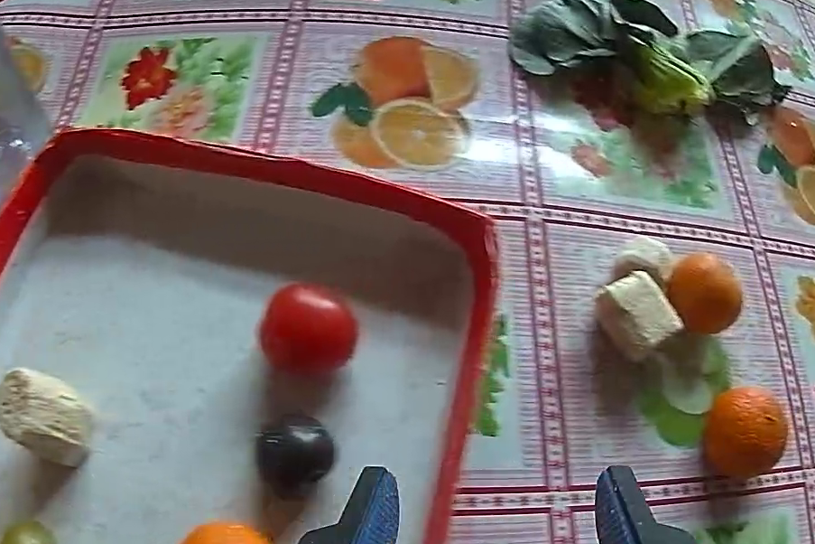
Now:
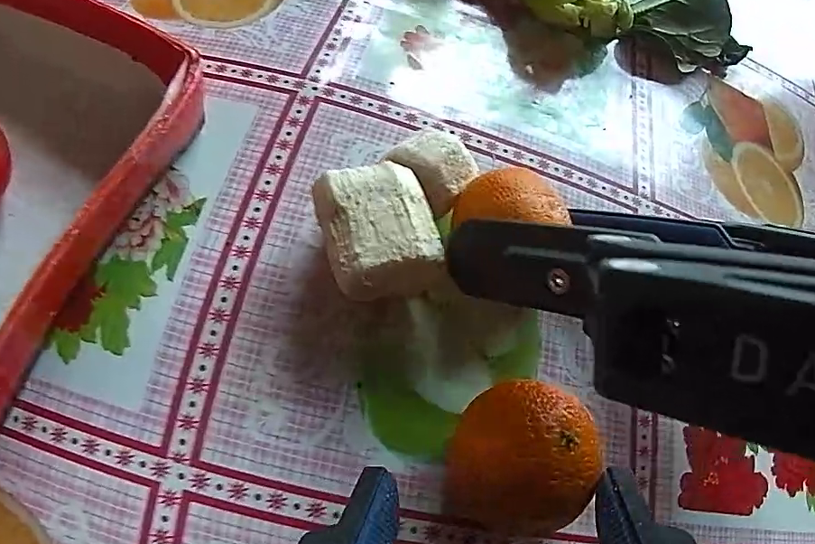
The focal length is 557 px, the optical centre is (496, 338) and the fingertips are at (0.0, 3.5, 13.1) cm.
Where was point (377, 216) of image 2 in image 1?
[648, 311]
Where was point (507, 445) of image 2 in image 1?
[736, 430]
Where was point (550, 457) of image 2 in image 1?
[761, 431]
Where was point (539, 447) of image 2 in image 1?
[754, 428]
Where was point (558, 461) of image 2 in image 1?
[765, 432]
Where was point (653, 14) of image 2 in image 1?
[721, 81]
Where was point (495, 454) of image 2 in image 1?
[730, 437]
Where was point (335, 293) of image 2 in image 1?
[619, 360]
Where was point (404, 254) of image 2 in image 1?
[669, 331]
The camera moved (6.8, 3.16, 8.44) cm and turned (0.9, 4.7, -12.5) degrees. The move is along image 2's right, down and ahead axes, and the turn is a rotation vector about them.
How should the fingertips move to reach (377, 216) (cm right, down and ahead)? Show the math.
In image 1: (648, 311)
Lens distortion: small
Corrected for the turn = (648, 311) rotated by (-0.9, -4.7, 12.5) degrees = (601, 348)
Shift in x = 601 - 377 = 224 px
Pixels from centre = 601 - 496 = 105 px
Depth = (focal length * move right - pixels from centre * move ahead) / shift = (557 * 6.8 - 105 * 8.44) / 224 = (3787.6 - 886.2) / 224 = 2901.4 / 224 = 13.0 cm
Right of the camera = (x - centre x) * depth / focal length = (377 - 496) * 13.0 / 557 = -2.8 cm
Down from the camera = (y - centre y) * depth / focal length = (216 - 338) * 13.0 / 557 = -2.8 cm
From the fingertips = (right, down, depth) - fingertips = (-2.8, -2.8, 13.0) - (0.0, 3.5, 13.1) = (-2.8, -6.3, -0.1) cm
Is that point where the fingertips would close? no
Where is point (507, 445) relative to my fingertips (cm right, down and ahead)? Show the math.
In image 1: (736, 430)
Lens distortion: too large to triangulate
Depth ~ 12.0 cm
Right of the camera = (x - centre x) * depth / focal length = (507 - 496) * 12.0 / 557 = 0.2 cm
Down from the camera = (y - centre y) * depth / focal length = (445 - 338) * 12.0 / 557 = 2.3 cm
From the fingertips = (right, down, depth) - fingertips = (0.2, 2.3, 12.0) - (0.0, 3.5, 13.1) = (0.2, -1.2, -1.1) cm
Is that point where the fingertips would close? maybe
